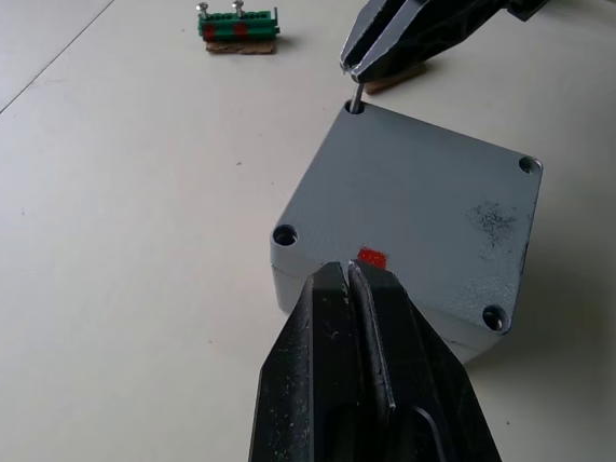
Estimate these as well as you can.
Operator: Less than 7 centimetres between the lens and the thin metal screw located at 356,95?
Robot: No
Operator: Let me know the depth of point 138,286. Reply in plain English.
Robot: It's about 18.4 centimetres away.
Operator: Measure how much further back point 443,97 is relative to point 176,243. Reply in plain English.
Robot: The gap is 5.5 centimetres.
